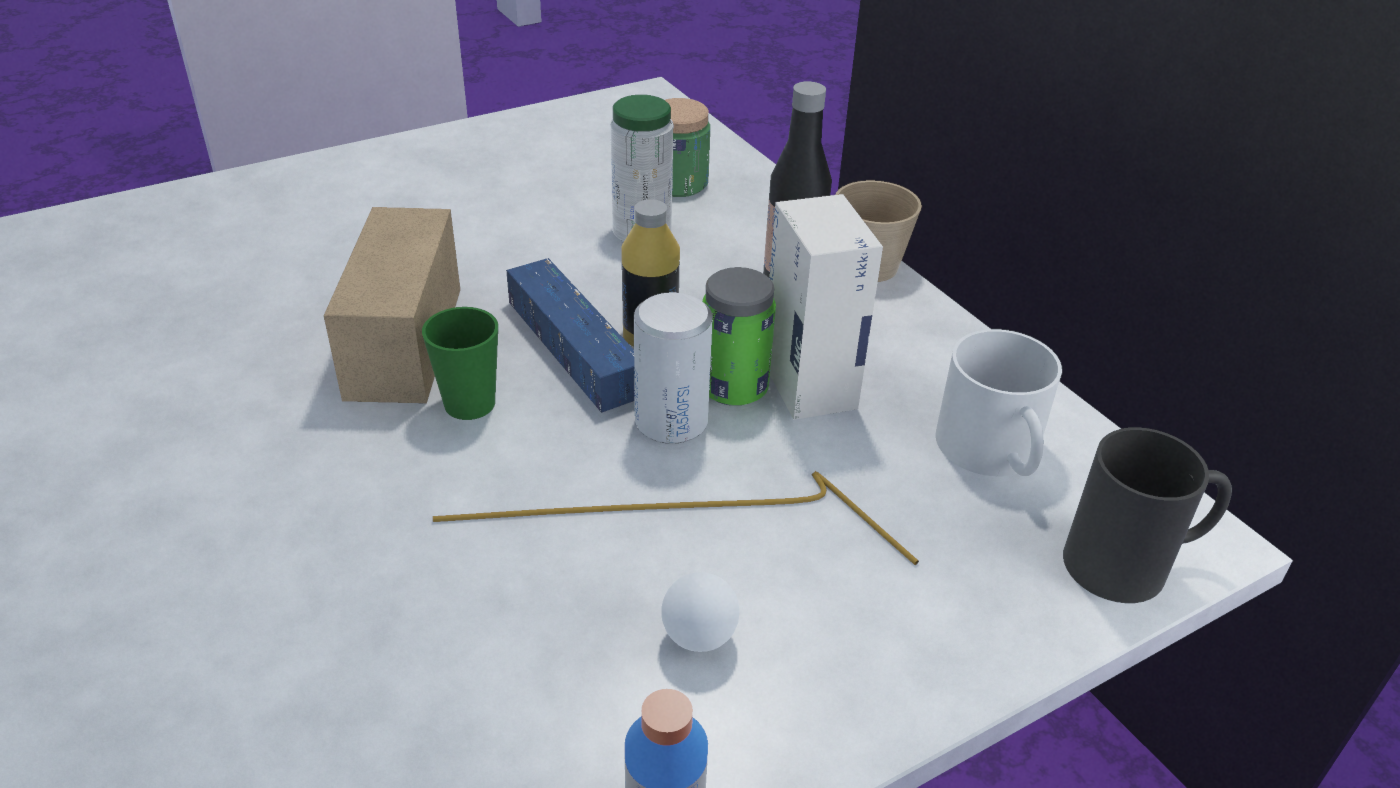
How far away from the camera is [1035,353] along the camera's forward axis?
39.32 inches

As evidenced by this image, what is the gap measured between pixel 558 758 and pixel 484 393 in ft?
1.194

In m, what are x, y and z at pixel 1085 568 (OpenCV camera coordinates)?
(0.299, 0.135, 0.885)

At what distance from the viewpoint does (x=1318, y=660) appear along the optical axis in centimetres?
137.0

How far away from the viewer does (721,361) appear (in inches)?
40.17

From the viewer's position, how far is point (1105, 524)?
2.792 feet

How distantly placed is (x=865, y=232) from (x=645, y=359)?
0.214 m

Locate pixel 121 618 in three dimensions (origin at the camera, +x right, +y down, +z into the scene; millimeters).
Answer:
(-427, 166, 844)

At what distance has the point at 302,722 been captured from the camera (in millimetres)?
779

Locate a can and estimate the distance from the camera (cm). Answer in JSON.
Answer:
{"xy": [672, 367], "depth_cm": 95.4}

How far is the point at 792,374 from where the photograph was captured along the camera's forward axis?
40.36 inches

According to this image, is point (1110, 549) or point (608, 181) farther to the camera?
point (608, 181)

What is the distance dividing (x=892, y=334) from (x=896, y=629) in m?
0.380

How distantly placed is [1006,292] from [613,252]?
67.1 cm

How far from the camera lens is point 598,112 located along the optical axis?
5.003 ft

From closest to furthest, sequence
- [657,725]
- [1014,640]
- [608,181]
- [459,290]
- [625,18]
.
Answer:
[657,725] < [1014,640] < [459,290] < [608,181] < [625,18]

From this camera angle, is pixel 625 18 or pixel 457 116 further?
pixel 625 18

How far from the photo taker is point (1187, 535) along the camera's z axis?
90.0 centimetres
